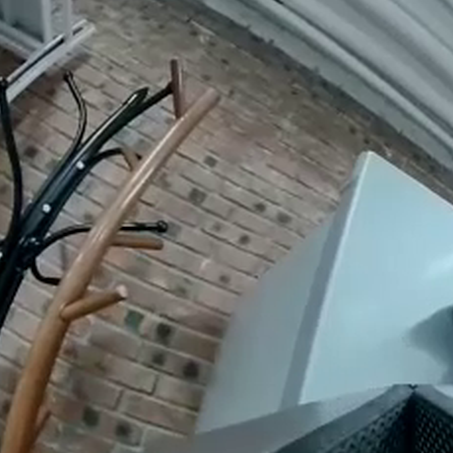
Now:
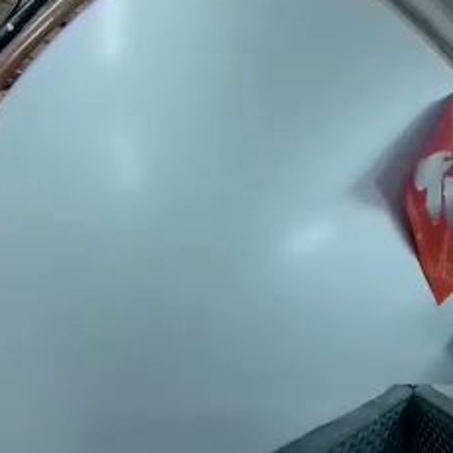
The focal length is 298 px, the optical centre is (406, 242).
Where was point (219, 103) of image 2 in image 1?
[422, 377]
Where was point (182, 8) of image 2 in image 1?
[379, 305]
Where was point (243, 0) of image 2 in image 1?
[408, 278]
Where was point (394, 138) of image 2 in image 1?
out of view
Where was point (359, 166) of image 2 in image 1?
out of view
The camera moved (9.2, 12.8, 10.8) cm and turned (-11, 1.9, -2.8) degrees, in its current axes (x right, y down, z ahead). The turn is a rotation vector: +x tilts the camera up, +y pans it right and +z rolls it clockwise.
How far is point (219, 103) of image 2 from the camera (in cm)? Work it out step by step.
Match in image 1: (422, 377)
Lens distortion: too large to triangulate
Estimated depth ≈ 12.5 cm
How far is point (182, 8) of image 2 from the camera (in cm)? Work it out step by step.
Match in image 1: (379, 305)
Lens distortion: too large to triangulate
Estimated depth ≈ 11.2 cm
